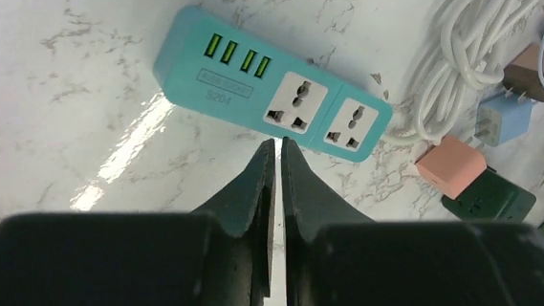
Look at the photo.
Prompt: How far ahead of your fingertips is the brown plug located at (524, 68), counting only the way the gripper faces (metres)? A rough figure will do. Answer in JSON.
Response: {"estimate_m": 0.16}

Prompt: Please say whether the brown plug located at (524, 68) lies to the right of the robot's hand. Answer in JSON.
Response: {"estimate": true}

